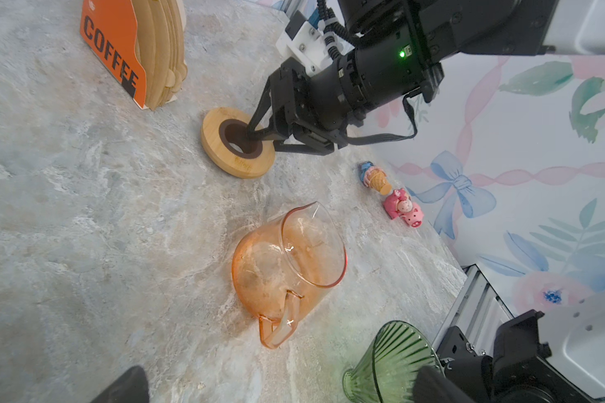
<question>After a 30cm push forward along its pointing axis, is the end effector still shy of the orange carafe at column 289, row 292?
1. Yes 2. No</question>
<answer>2.</answer>
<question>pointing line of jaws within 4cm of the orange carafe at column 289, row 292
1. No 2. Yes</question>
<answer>1.</answer>
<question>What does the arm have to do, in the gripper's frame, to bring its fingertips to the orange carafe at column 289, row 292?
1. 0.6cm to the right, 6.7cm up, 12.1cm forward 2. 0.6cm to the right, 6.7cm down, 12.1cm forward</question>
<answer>2.</answer>
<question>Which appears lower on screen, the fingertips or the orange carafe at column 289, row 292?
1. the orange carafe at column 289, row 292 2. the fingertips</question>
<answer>2.</answer>
